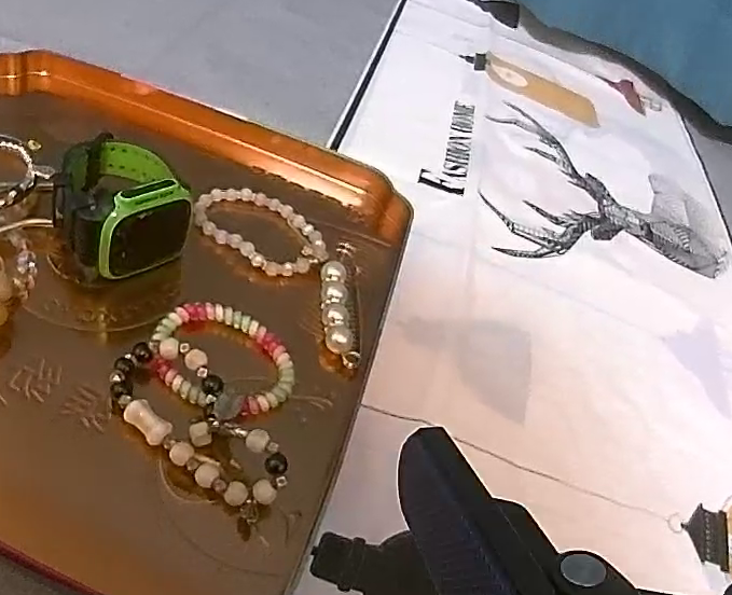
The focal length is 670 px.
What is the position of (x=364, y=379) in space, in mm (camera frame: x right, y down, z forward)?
(0, 31, 251)

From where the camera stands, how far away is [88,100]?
0.345 m

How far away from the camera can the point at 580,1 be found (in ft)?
1.947

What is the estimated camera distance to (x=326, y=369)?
0.878 feet

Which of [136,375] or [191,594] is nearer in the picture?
[191,594]

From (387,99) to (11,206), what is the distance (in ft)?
0.880

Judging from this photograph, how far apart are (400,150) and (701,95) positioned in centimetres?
40.4

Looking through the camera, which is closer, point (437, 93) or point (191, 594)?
point (191, 594)

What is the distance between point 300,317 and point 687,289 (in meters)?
0.272

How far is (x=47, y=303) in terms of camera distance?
244mm

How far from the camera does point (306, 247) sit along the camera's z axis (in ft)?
1.018

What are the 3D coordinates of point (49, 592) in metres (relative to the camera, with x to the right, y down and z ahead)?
(-0.095, 0.097, 0.180)

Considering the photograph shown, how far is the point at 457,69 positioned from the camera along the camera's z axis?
51.9 cm

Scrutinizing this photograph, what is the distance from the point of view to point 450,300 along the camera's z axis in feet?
1.053

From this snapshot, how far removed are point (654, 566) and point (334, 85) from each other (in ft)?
1.142

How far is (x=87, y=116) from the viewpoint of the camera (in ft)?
1.095

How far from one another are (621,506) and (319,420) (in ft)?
0.467

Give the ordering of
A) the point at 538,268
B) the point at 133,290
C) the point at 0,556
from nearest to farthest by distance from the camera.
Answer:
1. the point at 0,556
2. the point at 133,290
3. the point at 538,268

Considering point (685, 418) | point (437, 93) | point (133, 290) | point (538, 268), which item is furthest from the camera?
point (437, 93)

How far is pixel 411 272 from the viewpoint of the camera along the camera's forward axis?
1.070 feet

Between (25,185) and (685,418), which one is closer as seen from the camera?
(25,185)

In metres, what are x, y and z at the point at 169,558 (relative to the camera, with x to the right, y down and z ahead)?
(-0.058, 0.085, 0.195)

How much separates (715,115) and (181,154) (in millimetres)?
549
